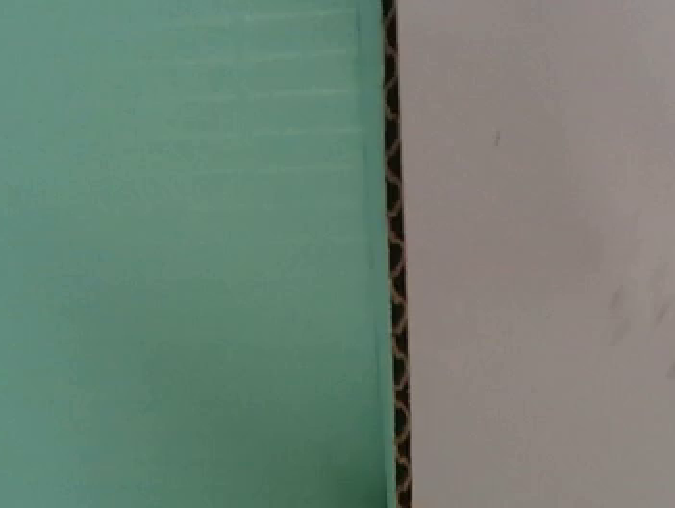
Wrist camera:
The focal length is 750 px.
[INFO] the spot at pixel x=456, y=131 distance from lens (millimeters): 193
[INFO] the spot at pixel x=427, y=253 distance from lens (millimeters): 186
[INFO] the spot at pixel x=60, y=247 distance from lens (millimeters): 162
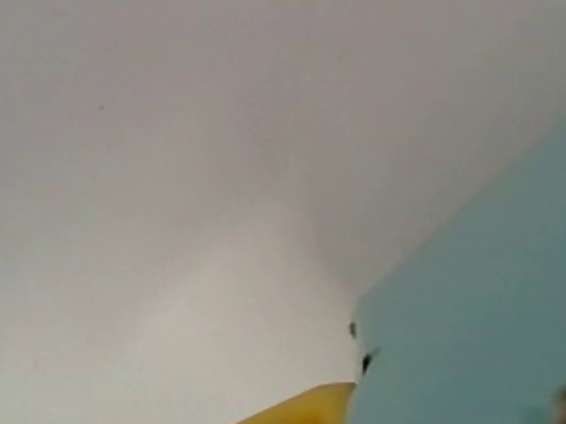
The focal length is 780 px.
[INFO] the spot at pixel x=497, y=114 distance from lens (millimeters): 231
[INFO] the spot at pixel x=377, y=289 distance from lens (millimeters): 221
[INFO] the spot at pixel x=162, y=277 distance from lens (millimeters): 239
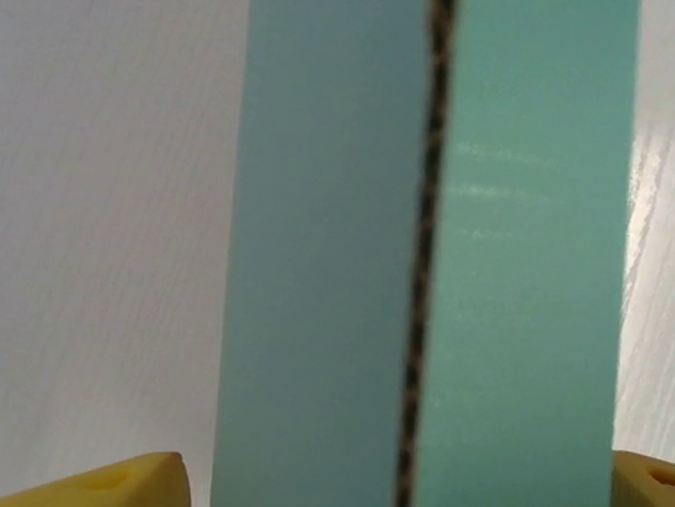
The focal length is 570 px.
[INFO] the spot at pixel x=476, y=360 distance from lens (millimeters): 65
[INFO] the spot at pixel x=534, y=163 distance from lens (millimeters): 68
[INFO] the spot at pixel x=221, y=230 distance from lens (millimeters): 167
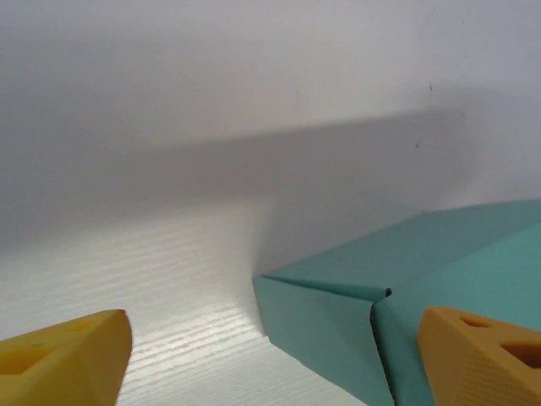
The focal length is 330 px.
[INFO] the spot at pixel x=333, y=218 distance from lens (millimeters): 213
[INFO] the spot at pixel x=147, y=45 distance from lens (millimeters): 163
[INFO] the spot at pixel x=44, y=224 distance from lens (millimeters): 145
